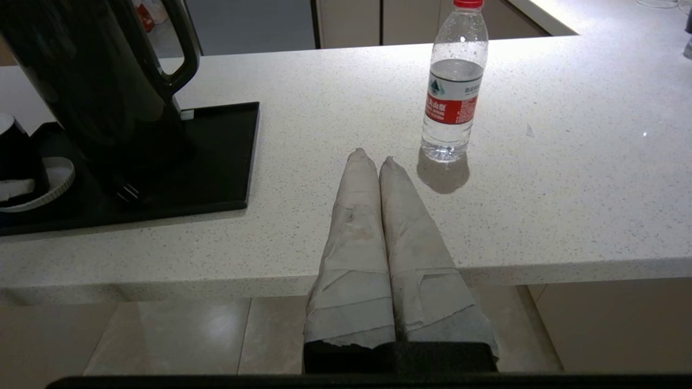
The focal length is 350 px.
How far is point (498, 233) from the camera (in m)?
0.374
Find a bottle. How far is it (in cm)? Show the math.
Pixel: (453, 92)
Opposite edges: (428, 82), (479, 87)
Size in the image = sqrt((479 - 428)^2 + (87 - 82)^2) = 51 px
Physical size: about 5.8 cm
Depth = focal length * physical size / size in the image = 350 * 5.8 / 51 = 39.8 cm
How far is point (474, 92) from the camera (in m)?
0.398
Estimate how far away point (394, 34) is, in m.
1.767
